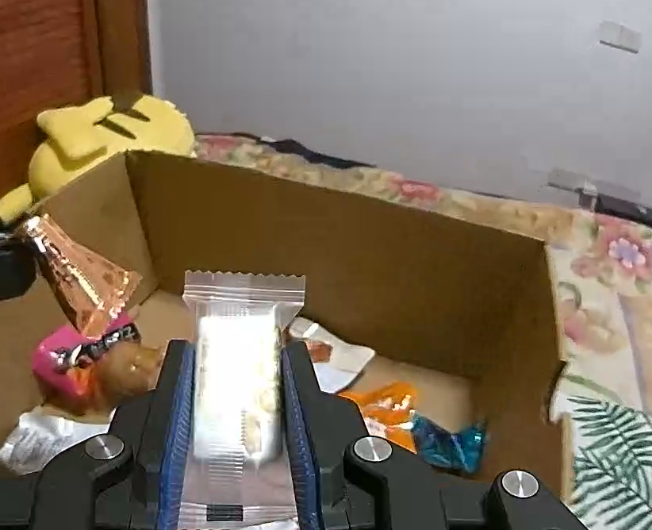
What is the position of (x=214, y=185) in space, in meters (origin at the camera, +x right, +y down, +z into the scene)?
(-0.078, -0.056, 0.332)

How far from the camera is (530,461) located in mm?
190

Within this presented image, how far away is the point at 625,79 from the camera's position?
5.030ft

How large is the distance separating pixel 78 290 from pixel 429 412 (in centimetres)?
25.1

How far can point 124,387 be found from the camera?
27.7 cm

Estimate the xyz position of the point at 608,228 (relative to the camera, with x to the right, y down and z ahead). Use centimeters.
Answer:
(71.6, -7.6, 107.5)

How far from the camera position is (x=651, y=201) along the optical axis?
1.750 meters

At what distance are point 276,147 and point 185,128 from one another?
0.968 ft

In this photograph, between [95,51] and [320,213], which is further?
[95,51]

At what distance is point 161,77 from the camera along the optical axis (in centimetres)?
208.4

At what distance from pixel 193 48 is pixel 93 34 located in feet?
3.614

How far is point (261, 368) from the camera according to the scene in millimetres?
113

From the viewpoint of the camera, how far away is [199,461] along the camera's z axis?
0.098 m

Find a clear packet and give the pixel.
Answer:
[239, 369]

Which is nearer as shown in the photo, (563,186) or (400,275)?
(400,275)

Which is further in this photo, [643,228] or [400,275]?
[643,228]

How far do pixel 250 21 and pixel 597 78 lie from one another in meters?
1.428

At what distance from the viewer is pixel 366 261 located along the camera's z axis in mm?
327
